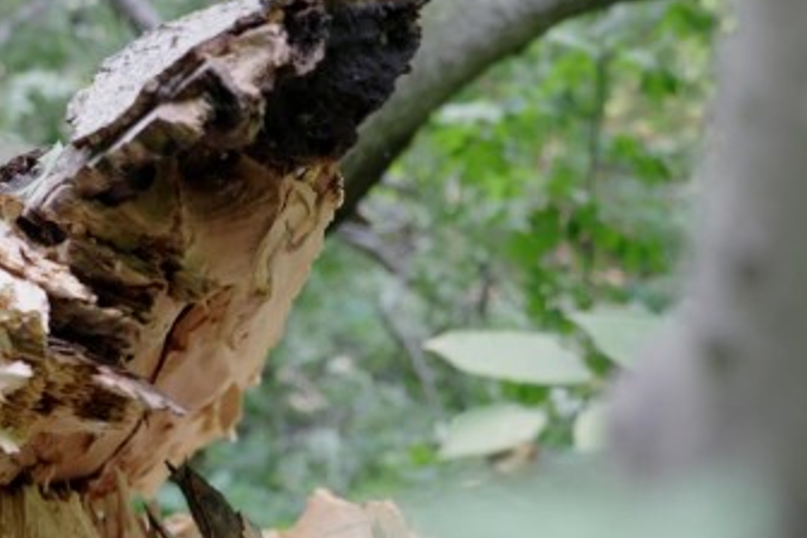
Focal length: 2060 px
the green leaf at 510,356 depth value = 1.09 m
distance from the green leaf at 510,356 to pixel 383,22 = 0.46 m
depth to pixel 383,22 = 1.47 m
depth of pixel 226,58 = 1.41 m
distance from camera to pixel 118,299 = 1.49 m
